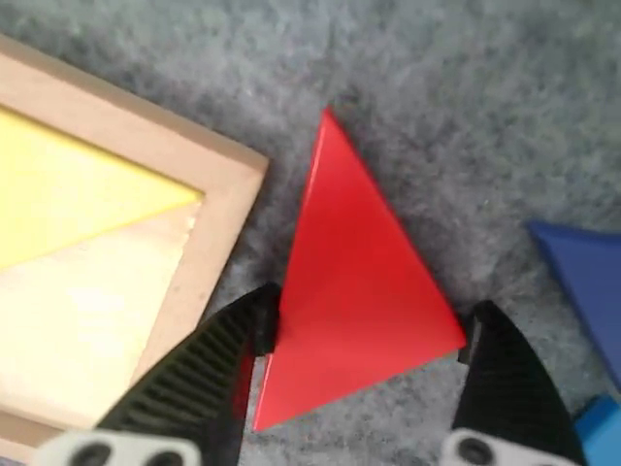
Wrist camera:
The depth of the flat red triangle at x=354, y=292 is 10.6 centimeters.
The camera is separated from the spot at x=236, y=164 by 9.0 centimeters.
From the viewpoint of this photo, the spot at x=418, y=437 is 13.9 centimeters away.
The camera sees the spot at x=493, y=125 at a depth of 9.2 centimeters.
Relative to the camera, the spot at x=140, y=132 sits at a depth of 8.8 centimeters.
